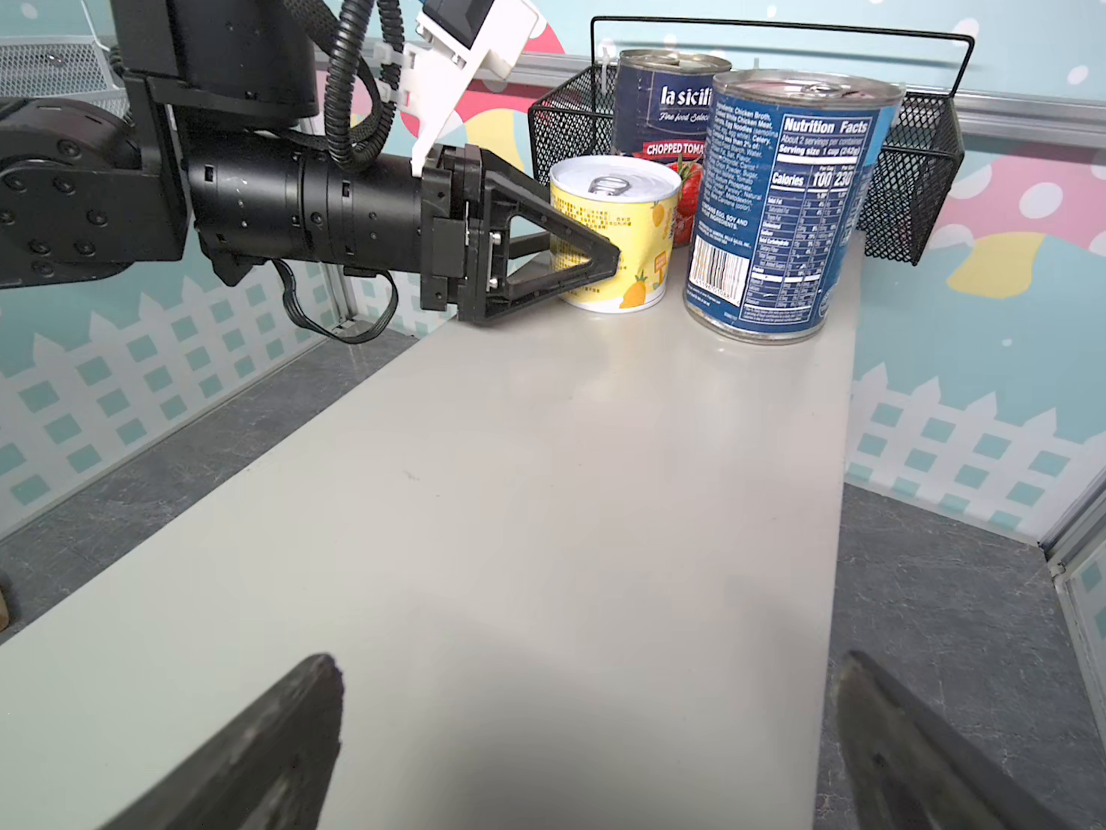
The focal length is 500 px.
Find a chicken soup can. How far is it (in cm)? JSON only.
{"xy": [796, 126], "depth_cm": 21.5}
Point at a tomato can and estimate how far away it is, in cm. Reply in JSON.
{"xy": [667, 82], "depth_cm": 30.9}
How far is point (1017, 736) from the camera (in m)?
0.460
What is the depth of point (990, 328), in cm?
56.4
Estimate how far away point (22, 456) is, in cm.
63.1
